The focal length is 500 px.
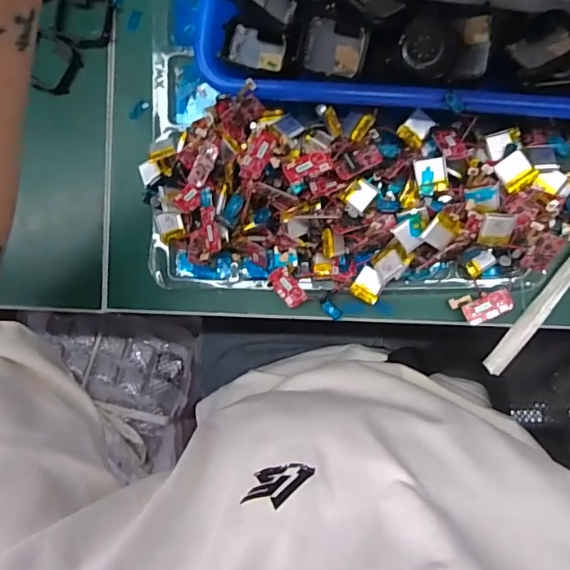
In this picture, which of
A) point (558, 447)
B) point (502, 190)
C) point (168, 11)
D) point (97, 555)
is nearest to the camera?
point (97, 555)

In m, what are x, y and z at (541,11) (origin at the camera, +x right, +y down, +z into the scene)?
(0.156, -0.166, 0.305)

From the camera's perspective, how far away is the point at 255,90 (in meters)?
0.313

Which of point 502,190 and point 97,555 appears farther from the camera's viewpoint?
point 502,190

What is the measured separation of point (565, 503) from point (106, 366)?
82.5cm

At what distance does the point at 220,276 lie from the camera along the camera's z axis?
0.356 meters

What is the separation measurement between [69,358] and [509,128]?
2.902 ft

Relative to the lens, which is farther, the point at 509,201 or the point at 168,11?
the point at 168,11

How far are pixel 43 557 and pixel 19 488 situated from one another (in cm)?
3.0

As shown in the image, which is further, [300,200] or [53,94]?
[53,94]

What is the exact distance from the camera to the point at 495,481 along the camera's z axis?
0.269 metres

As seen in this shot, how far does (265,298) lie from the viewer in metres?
0.347

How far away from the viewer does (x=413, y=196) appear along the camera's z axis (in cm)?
31.5

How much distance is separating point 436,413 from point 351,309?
88mm

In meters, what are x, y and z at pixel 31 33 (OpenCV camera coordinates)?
(-0.100, -0.099, 0.199)

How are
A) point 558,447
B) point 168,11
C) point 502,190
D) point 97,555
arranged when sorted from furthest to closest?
point 558,447, point 168,11, point 502,190, point 97,555

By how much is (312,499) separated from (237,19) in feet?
0.942

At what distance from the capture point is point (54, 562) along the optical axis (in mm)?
187

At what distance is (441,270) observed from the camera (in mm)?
333

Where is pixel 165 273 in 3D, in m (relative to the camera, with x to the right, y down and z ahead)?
(-0.083, -0.008, 0.352)

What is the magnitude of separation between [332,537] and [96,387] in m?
0.812

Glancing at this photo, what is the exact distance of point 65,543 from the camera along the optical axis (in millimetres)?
196

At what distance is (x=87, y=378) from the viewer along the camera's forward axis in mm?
929
